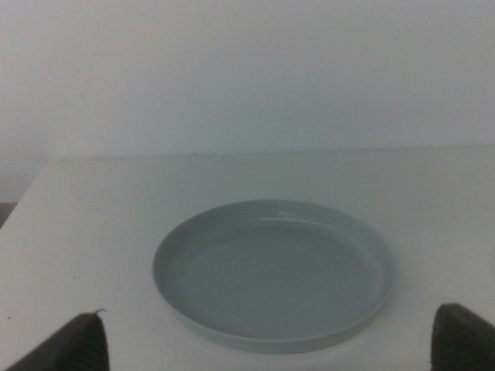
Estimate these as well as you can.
the grey bowl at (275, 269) horizontal side vs hand: Right.
gripper advance to level with the grey bowl: 11.0 inches.
